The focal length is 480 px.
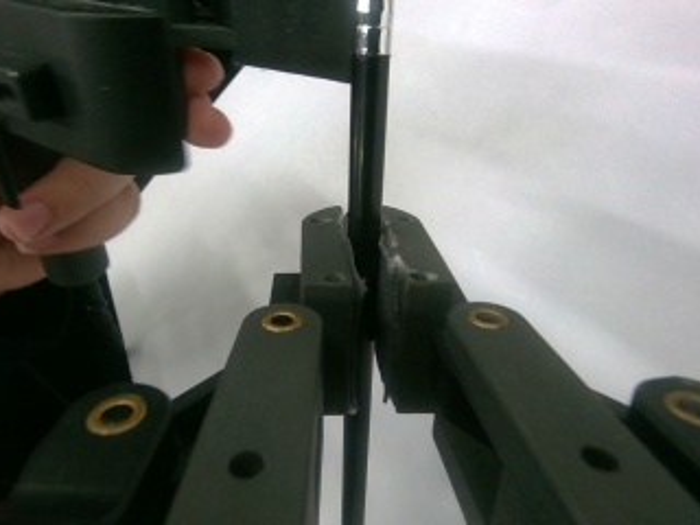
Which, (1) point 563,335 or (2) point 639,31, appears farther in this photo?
(2) point 639,31

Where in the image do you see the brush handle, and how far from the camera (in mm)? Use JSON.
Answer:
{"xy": [366, 141], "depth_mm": 94}

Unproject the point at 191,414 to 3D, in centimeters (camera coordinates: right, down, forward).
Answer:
(-2.2, 2.1, 6.5)

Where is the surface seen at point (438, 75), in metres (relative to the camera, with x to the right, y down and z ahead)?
(0.046, -0.097, 0.249)

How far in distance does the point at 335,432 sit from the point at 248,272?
0.121m

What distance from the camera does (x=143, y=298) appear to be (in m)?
0.347

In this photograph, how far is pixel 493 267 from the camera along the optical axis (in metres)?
0.171

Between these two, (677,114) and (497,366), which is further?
(677,114)

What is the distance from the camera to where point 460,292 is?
8.4 cm

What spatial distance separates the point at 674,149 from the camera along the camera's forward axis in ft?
0.497

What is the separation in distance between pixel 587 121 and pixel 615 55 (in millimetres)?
31

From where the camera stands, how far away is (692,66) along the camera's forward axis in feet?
0.532

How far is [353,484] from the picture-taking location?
0.360ft

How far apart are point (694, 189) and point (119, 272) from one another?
398 mm

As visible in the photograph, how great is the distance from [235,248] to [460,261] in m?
0.160

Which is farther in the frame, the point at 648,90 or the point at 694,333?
the point at 648,90

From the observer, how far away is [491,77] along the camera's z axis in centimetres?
22.2

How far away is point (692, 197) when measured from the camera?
141 millimetres
